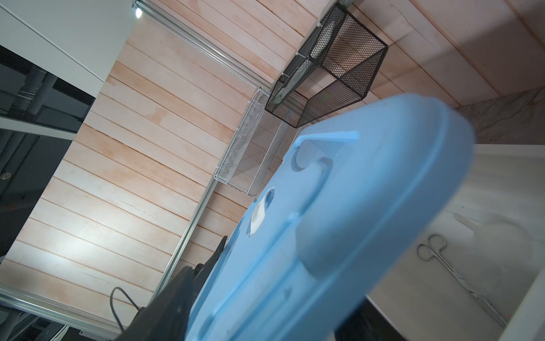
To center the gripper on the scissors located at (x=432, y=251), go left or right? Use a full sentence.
Measured against the claw, the scissors located at (x=432, y=251) lies right.
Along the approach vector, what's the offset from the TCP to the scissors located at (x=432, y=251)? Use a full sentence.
Counting only the direction the gripper points, the scissors located at (x=432, y=251) is ahead of the jaw tips by 0.193 m.
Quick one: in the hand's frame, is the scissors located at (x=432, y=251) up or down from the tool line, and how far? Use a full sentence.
The TCP, moving up or down in the end effector's frame to center on the scissors located at (x=432, y=251), needs to go 0.212 m down.
